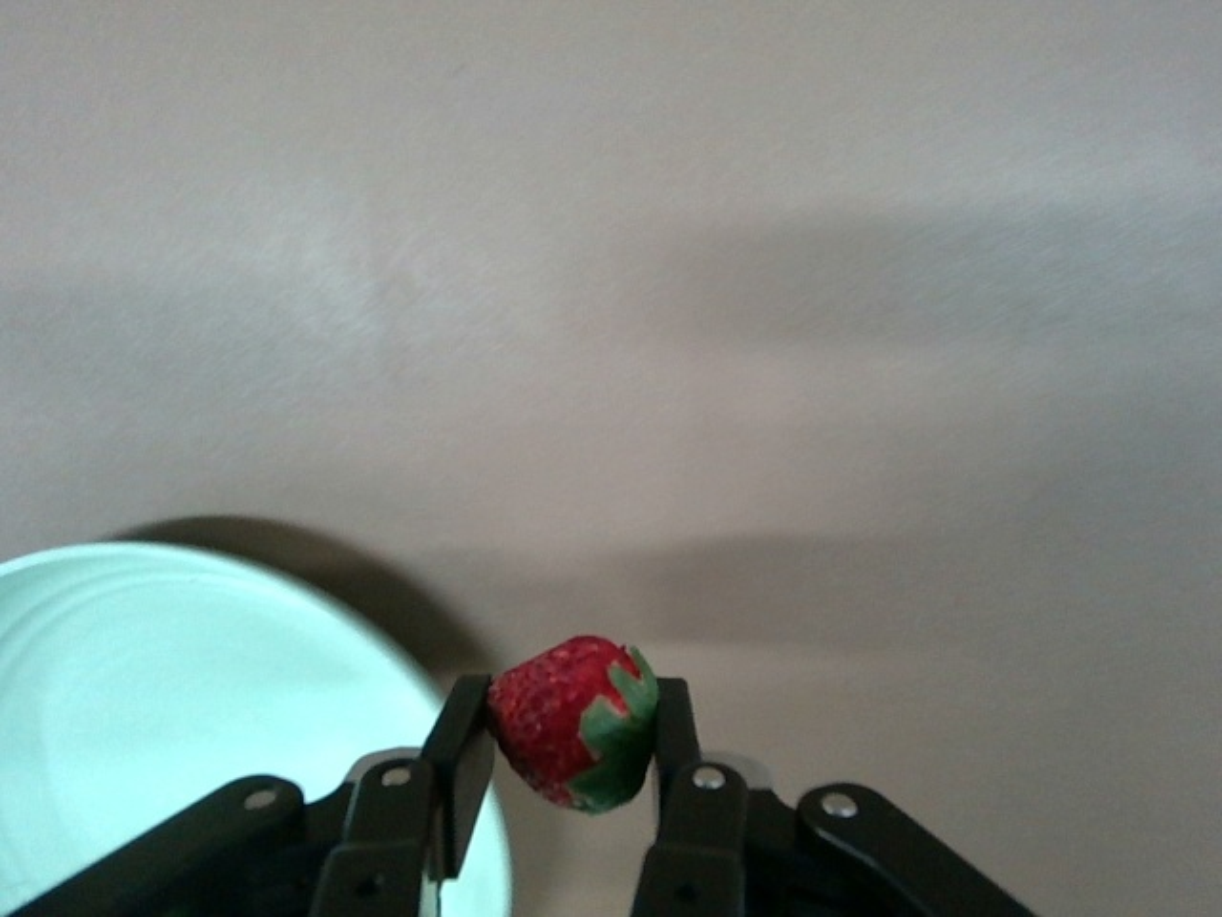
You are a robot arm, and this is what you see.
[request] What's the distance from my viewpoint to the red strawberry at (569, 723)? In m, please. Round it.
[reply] That's 0.13 m.
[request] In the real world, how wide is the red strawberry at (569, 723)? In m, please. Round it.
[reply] I'd put it at 0.03 m.
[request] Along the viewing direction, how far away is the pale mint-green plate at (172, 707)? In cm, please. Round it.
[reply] About 23 cm from the camera.
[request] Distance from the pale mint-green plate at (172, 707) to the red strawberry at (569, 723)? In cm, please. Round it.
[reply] The distance is about 17 cm.
